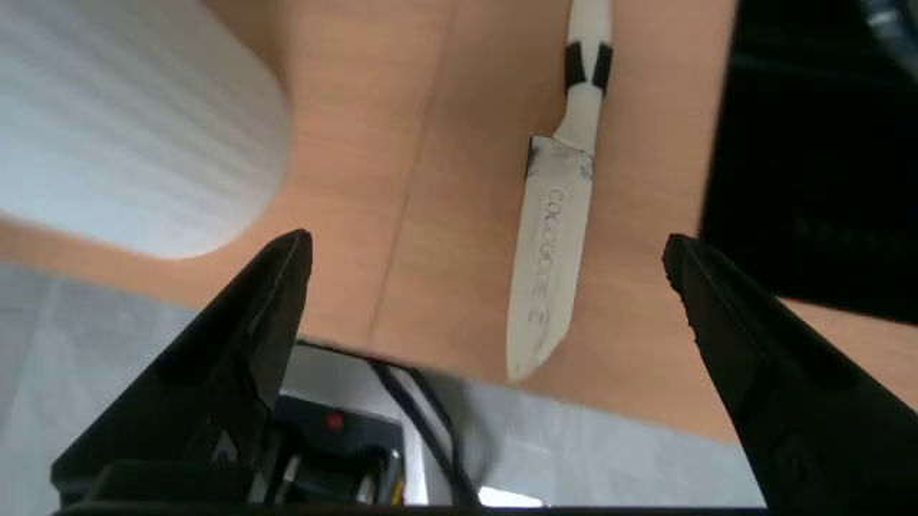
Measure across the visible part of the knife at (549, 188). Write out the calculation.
Actual size ≈ 4.3 cm
Edges: (526, 185), (589, 195)
Apparent size = √((589 − 526)² + (195 − 185)²) = 64 px
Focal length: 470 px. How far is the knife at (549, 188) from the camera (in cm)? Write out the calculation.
Distance from the camera = focal length × actual size ÷ apparent size = 470 × 4.3 ÷ 64 = 31.6 cm
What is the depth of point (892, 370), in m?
0.300
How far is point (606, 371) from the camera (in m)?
0.312
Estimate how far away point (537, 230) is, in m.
0.319
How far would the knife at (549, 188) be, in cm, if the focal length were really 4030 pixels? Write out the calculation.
Distance from the camera = focal length × actual size ÷ apparent size = 4030 × 4.3 ÷ 64 = 270.8 cm
